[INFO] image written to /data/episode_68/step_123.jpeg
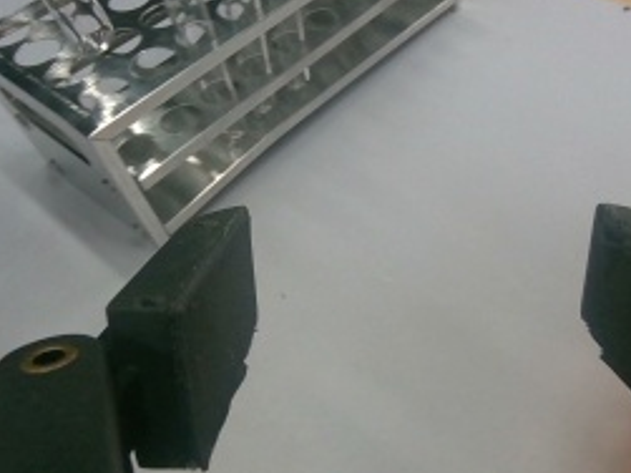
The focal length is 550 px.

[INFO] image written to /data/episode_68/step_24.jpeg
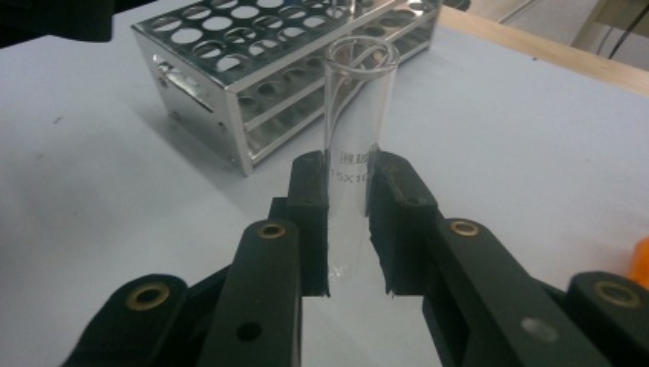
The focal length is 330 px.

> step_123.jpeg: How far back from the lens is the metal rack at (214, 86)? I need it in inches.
Somewhere near 9.7 inches.
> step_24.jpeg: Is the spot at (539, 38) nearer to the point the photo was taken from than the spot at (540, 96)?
no
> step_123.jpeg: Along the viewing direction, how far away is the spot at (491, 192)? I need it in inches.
Somewhere near 10.0 inches.
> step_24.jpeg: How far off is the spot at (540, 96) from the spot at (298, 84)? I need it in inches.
Somewhere around 8.7 inches.
